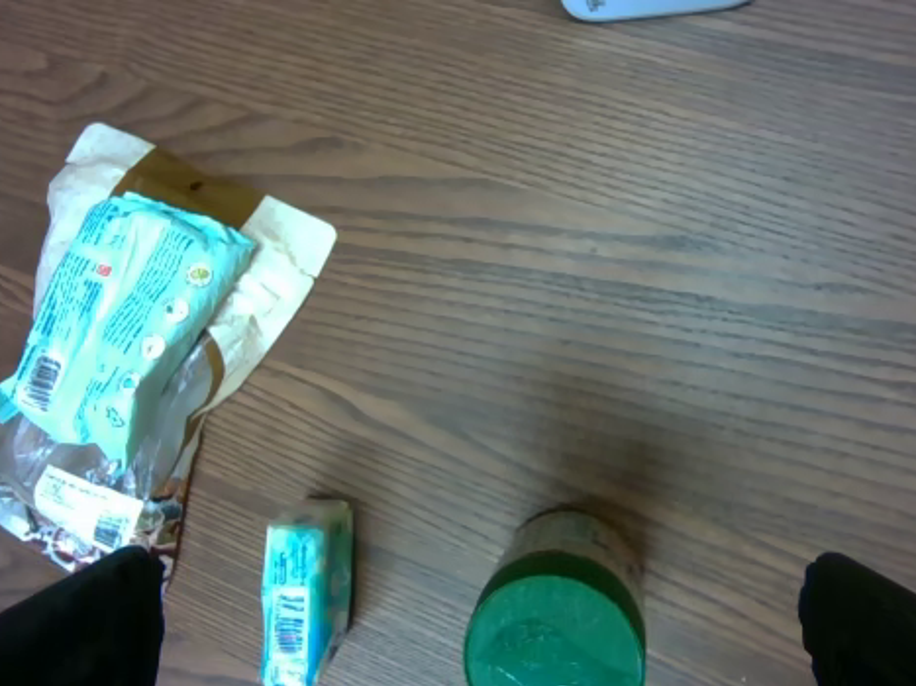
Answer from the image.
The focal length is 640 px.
[request] If the two objects switched spots, which would shift left in the camera's view, the small teal packet located at (x=305, y=588) or the teal pouch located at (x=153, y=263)?
[reply] The small teal packet.
[request] Seen from the camera, in which direction would pushing the small teal packet located at (x=305, y=588) sideways first bring it nearer to the teal pouch: left or right?
[reply] Left.
